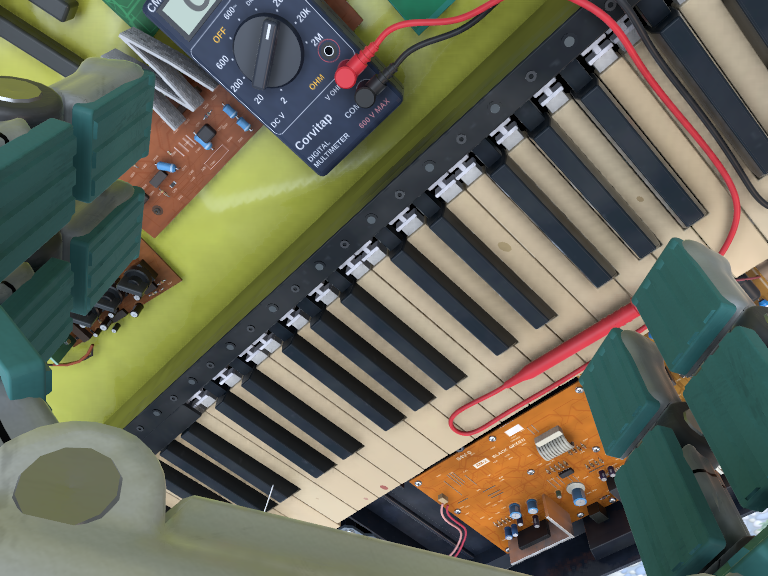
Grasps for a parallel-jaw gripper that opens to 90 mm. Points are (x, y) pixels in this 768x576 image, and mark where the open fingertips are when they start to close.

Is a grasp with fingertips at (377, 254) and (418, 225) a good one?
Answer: No

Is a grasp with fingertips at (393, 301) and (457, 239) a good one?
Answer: No

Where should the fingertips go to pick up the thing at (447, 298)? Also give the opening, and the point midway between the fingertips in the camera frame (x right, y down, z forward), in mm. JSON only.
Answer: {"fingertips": [[442, 314], [473, 290]], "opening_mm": 23, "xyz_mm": [41, 8, 341]}

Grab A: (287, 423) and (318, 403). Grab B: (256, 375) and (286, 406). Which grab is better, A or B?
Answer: A

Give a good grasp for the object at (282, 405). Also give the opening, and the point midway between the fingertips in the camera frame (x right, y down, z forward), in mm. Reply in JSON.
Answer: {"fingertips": [[287, 426], [319, 401]], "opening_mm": 32, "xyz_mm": [-52, 82, 397]}

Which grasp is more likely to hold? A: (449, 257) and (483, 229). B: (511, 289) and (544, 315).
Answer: A

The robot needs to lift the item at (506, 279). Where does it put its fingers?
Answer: [[469, 282], [512, 251]]

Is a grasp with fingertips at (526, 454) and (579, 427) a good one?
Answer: Yes

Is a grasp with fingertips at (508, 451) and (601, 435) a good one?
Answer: Yes

